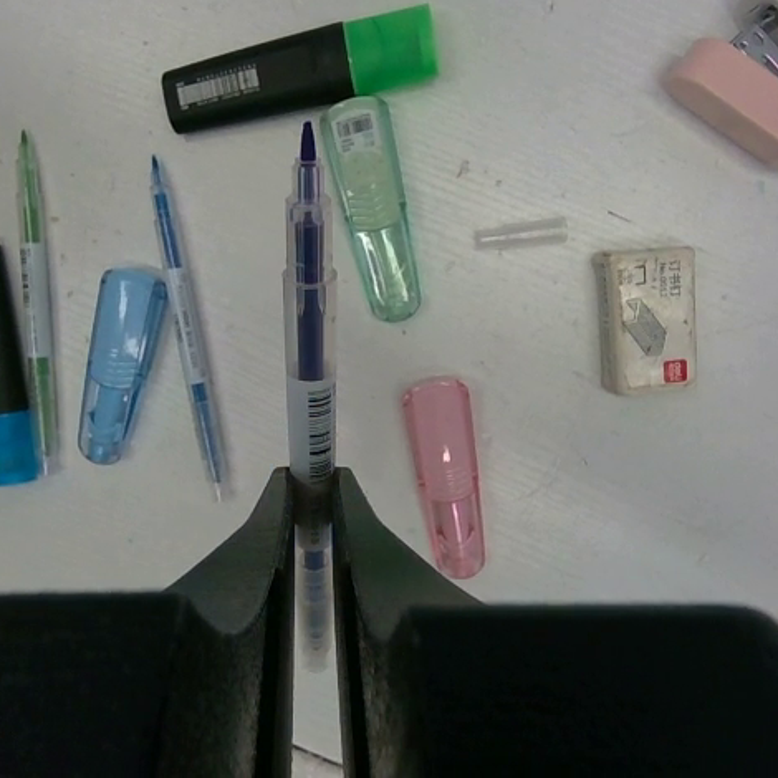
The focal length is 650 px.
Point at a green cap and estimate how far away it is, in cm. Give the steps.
Location: (391, 50)
Edge pixels: (350, 60), (434, 40)
Apparent size = √((434 - 350)² + (60 - 40)²) = 86 px
True size ≈ 3.1 cm
Depth = focal length × true size / apparent size = 650 × 3.1 / 86 = 23.4 cm
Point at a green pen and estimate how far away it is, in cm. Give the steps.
Location: (32, 292)
Edge pixels: (28, 134), (47, 475)
Apparent size = √((47 - 28)² + (475 - 134)²) = 342 px
True size ≈ 14.6 cm
Depth = focal length × true size / apparent size = 650 × 14.6 / 342 = 27.7 cm
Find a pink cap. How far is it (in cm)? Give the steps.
Location: (447, 475)
Edge pixels: (433, 377), (458, 578)
Apparent size = √((458 - 433)² + (578 - 377)²) = 203 px
True size ≈ 8.6 cm
Depth = focal length × true size / apparent size = 650 × 8.6 / 203 = 27.5 cm
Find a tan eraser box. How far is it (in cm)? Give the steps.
Location: (646, 320)
Edge pixels: (642, 253), (652, 390)
Apparent size = √((652 - 642)² + (390 - 253)²) = 137 px
True size ≈ 5.1 cm
Depth = focal length × true size / apparent size = 650 × 5.1 / 137 = 24.2 cm
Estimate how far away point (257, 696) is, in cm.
7.4
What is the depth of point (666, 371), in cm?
24.4
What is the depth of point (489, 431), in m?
0.271
